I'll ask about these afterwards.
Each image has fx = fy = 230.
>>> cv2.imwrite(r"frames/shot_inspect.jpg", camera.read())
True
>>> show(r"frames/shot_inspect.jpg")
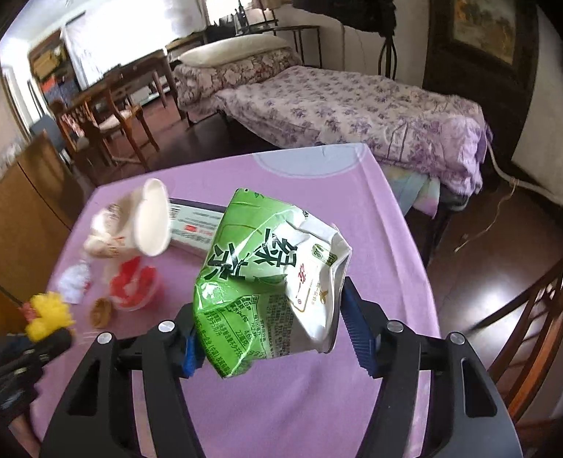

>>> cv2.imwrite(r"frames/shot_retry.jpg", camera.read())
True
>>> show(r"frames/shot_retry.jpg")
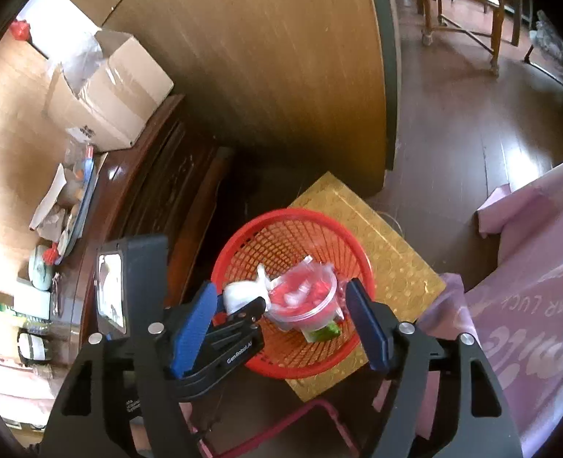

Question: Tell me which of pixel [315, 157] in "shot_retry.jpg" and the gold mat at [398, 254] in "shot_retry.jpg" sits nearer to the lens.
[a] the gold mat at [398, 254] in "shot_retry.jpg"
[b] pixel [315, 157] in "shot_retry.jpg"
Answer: a

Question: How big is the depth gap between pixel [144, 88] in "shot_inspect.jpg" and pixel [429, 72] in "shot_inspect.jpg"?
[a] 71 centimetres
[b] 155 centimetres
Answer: b

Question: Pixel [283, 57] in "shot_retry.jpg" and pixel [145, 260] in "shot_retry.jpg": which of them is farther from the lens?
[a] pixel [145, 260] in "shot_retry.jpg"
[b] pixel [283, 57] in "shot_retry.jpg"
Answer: b

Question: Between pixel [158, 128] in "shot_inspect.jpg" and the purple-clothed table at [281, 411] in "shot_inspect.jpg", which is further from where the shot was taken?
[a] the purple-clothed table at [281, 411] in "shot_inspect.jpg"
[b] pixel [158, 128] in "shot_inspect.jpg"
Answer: b

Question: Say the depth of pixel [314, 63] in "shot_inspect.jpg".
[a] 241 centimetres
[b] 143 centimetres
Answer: b

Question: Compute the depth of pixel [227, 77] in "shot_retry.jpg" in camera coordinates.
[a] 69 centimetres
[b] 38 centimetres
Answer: b

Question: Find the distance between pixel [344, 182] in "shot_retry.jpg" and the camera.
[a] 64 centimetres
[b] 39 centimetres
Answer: a

